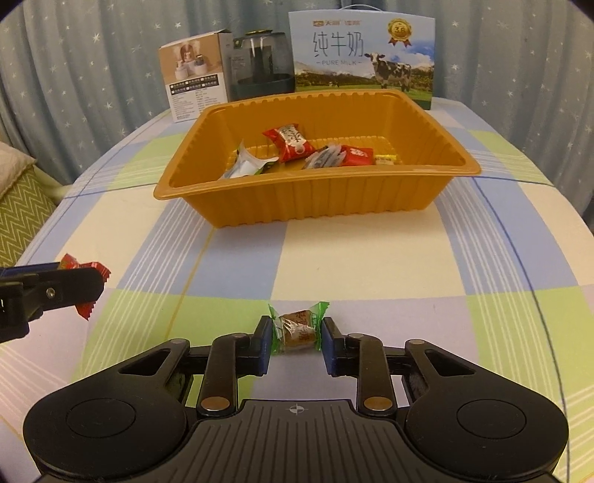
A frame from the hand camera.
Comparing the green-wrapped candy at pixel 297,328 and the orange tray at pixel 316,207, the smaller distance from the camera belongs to the green-wrapped candy.
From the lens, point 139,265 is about 23 centimeters away.
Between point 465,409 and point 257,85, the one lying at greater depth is point 257,85.
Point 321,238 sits 23 centimeters from the camera.
